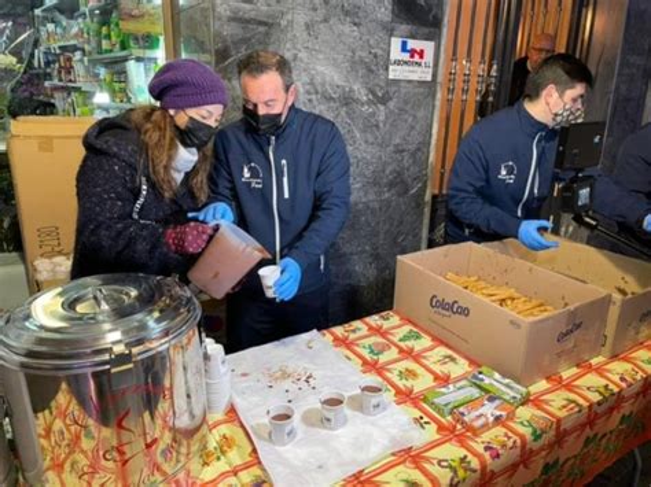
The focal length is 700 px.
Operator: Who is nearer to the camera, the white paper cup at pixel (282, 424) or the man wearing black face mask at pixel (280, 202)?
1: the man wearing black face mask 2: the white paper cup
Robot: 2
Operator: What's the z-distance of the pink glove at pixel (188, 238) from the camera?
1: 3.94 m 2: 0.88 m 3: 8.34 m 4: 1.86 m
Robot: 4
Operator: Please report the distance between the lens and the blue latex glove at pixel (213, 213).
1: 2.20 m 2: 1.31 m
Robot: 1
